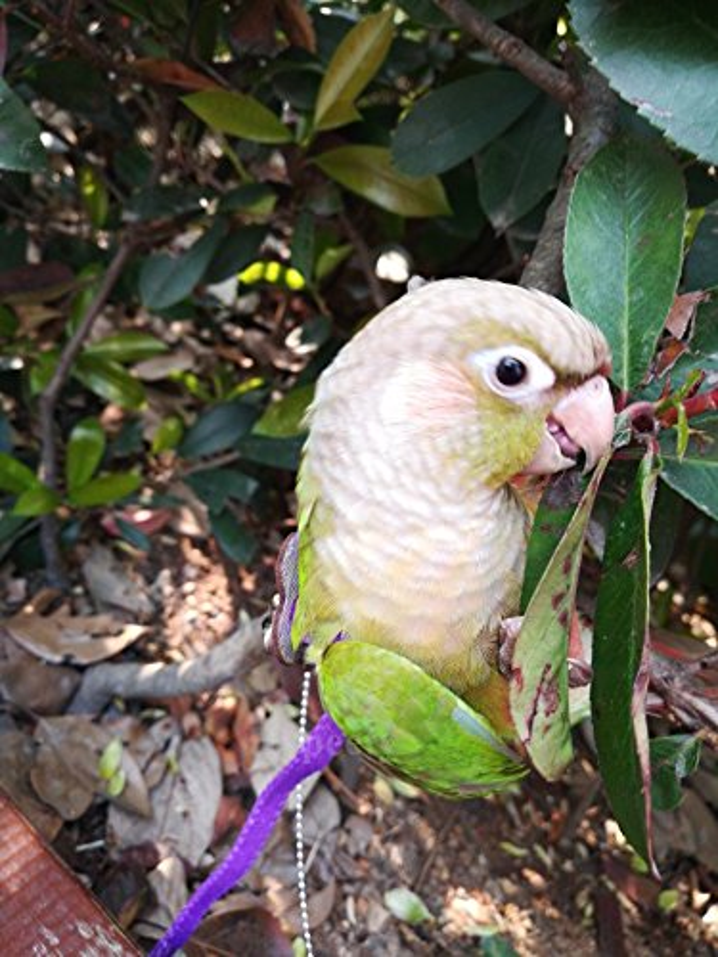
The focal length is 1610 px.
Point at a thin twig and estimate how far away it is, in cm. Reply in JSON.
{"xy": [52, 402], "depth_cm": 61.7}
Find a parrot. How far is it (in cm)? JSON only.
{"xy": [433, 515], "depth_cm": 37.5}
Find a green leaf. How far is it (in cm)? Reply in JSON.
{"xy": [627, 665], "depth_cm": 33.9}
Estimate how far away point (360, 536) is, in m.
0.380
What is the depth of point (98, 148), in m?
0.712
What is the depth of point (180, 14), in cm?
54.6
